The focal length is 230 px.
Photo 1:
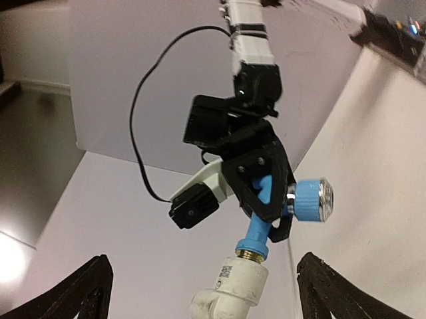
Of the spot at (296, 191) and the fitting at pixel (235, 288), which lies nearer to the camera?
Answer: The fitting at pixel (235, 288) is closer.
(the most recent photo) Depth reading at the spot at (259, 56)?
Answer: About 0.297 m.
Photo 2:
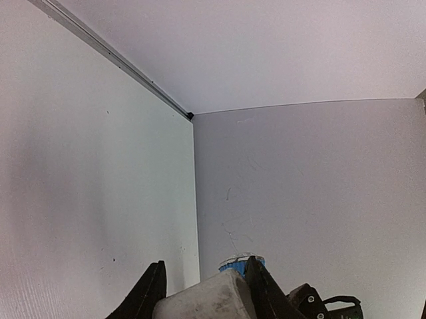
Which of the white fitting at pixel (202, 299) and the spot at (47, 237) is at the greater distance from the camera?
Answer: My answer is the spot at (47, 237).
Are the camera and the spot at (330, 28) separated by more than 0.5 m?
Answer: No.
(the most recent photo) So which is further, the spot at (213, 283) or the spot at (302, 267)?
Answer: The spot at (302, 267) is deeper.
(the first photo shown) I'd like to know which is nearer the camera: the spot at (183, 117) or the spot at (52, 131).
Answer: Pretty sure it's the spot at (183, 117).
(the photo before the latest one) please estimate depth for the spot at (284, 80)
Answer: Somewhere near 0.692 m.
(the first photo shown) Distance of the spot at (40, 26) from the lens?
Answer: 0.959 m from the camera.
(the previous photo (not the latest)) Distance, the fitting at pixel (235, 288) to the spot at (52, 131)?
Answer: It comes to 1.282 m.
